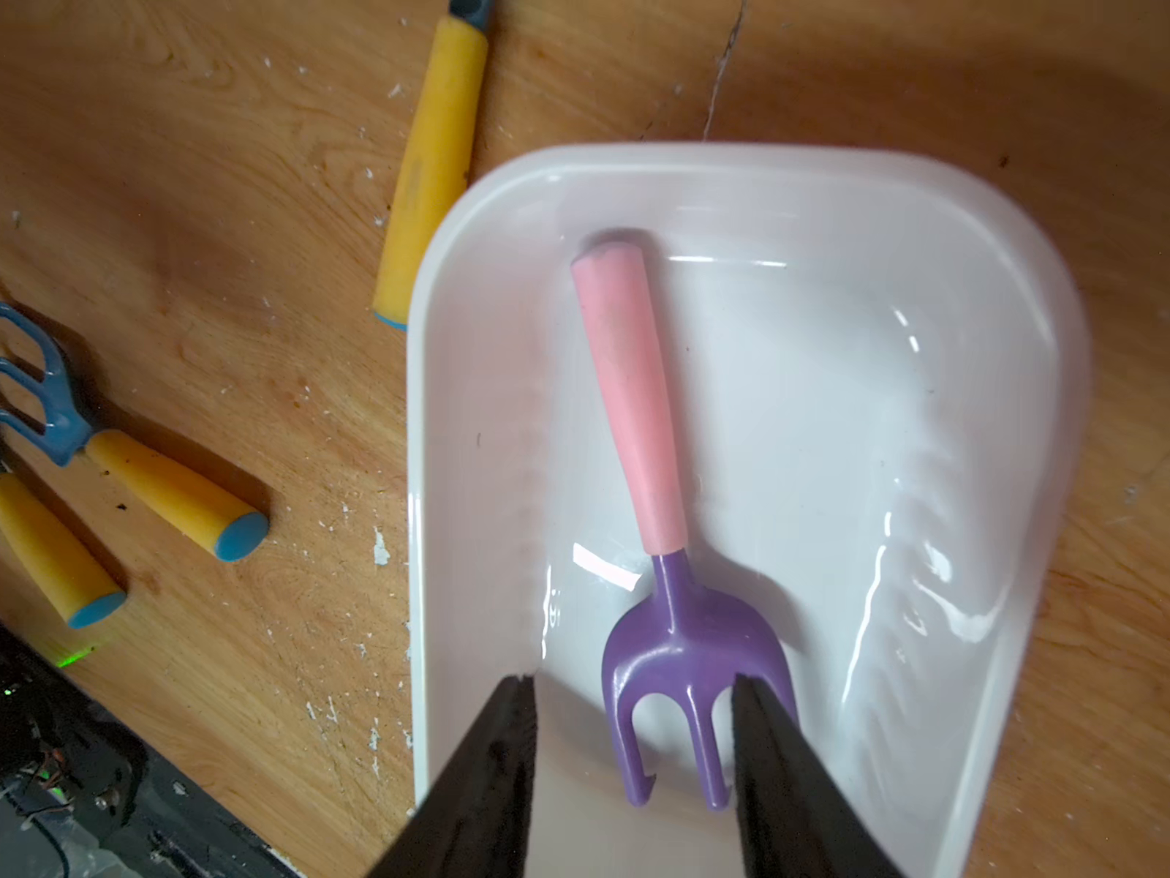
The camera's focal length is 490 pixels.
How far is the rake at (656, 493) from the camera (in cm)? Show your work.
True size ≈ 19.9 cm
Opposite edges: (606, 243), (721, 809)
Apparent size = sqrt((721 - 606)^2 + (809 - 243)^2) = 578 px
Depth = focal length * true size / apparent size = 490 * 19.9 / 578 = 16.9 cm
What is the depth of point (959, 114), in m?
0.151
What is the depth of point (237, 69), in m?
0.216
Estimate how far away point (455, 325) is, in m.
0.158
